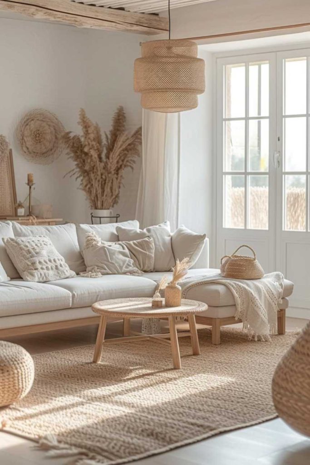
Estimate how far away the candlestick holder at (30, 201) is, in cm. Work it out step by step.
Edges: (31, 185), (30, 216)
Real span ~ 31.0 cm
Span in the image = sqrt((31 - 30)**2 + (216 - 185)**2) = 31 px
Focal length ~ 730 px
Depth = focal length * real span / span in the image = 730 * 31.0 / 31 = 730.0 cm
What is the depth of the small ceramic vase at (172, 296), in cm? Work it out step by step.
Edges: (173, 283), (173, 307)
Real span ~ 15.6 cm
Span in the image = 307 - 283 = 24 px
Depth = focal length * real span / span in the image = 730 * 15.6 / 24 = 474.5 cm
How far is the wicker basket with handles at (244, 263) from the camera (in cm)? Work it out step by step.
Edges: (220, 269), (262, 269)
Real span ~ 33.4 cm
Span in the image = 262 - 220 = 42 px
Depth = focal length * real span / span in the image = 730 * 33.4 / 42 = 580.5 cm
